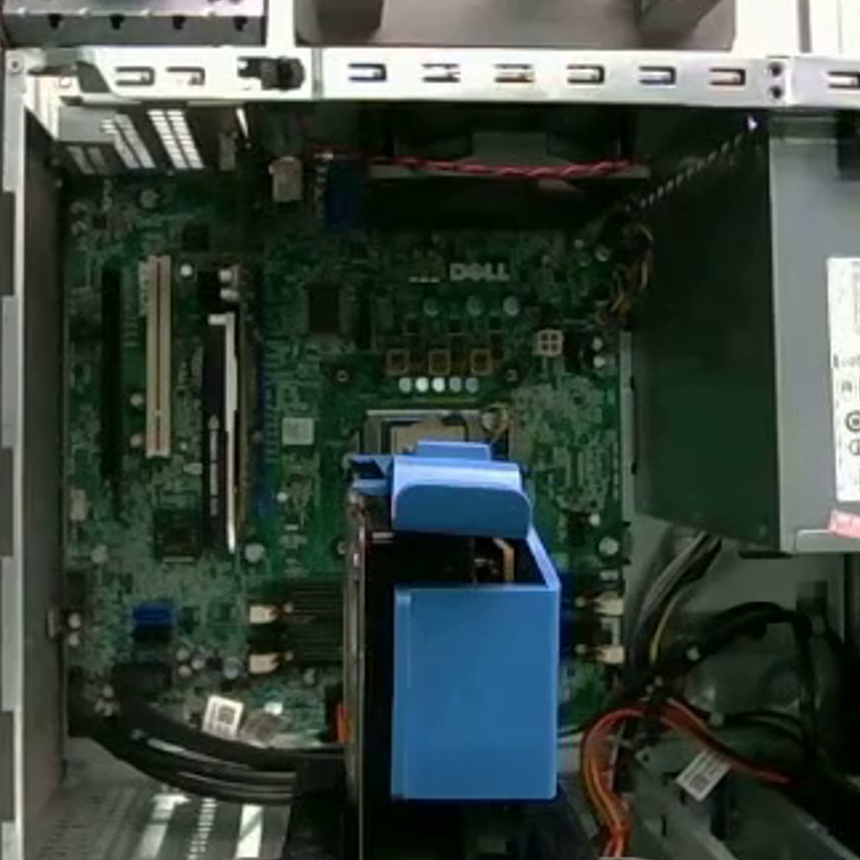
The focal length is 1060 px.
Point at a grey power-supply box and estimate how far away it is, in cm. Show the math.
Location: (858, 371)
Edge pixels: (825, 118), (828, 549)
Apparent span = sqrt((828 - 825)**2 + (549 - 118)**2) = 431 px
Real span ~ 13.8 cm
Depth = focal length * real span / apparent span = 1060 * 13.8 / 431 = 33.9 cm
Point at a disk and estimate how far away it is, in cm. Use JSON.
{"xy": [464, 648], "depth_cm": 11.7}
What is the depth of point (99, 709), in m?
0.44
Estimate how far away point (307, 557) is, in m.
0.46
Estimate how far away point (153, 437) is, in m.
0.44
